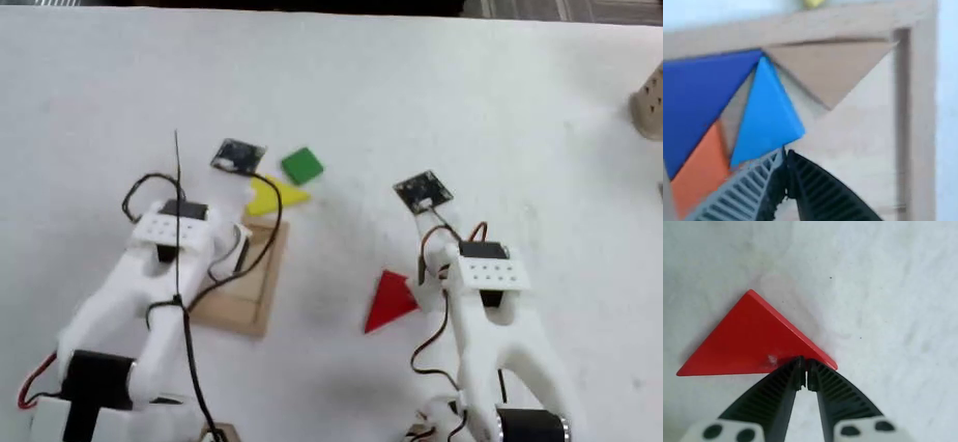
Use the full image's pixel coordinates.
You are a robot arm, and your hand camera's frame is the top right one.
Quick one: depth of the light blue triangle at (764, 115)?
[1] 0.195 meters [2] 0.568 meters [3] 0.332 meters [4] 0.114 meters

[4] 0.114 meters

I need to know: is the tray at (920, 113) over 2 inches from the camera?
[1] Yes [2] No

[1] Yes

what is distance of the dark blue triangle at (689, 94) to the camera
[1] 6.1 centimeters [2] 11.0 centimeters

[2] 11.0 centimeters

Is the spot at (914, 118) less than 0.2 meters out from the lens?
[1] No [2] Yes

[2] Yes

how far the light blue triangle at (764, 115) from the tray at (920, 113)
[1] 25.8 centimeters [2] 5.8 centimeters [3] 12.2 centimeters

[2] 5.8 centimeters

